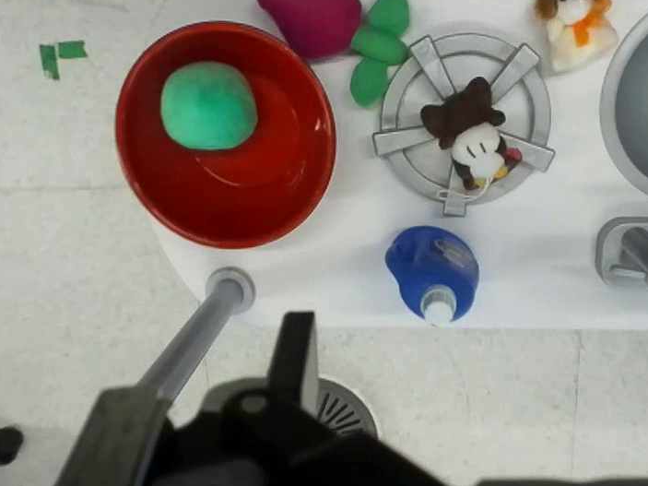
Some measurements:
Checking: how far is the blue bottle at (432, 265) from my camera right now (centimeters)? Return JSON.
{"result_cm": 49.4}
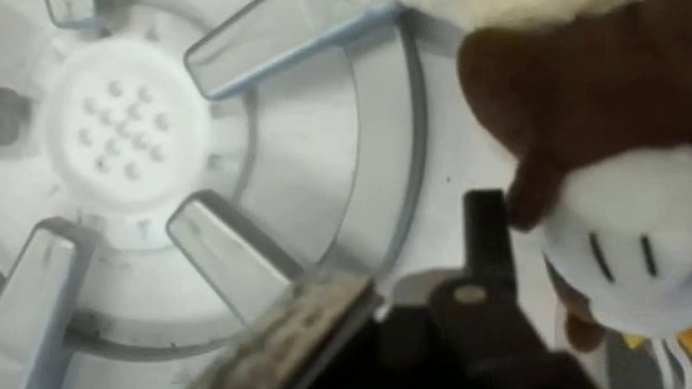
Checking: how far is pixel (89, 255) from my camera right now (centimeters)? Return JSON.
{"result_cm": 21.5}
